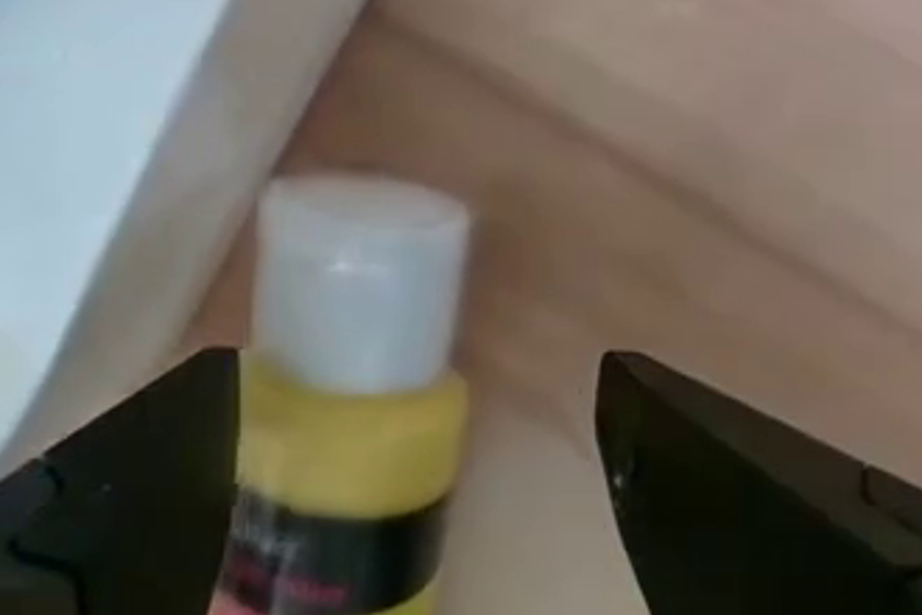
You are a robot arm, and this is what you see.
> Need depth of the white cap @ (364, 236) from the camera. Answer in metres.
It's 0.106 m away.
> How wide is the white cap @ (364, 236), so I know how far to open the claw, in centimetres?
Something like 2.5 cm.
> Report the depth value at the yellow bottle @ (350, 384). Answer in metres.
It's about 0.110 m away.
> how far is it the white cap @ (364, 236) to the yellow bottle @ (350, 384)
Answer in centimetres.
About 1.9 cm apart.
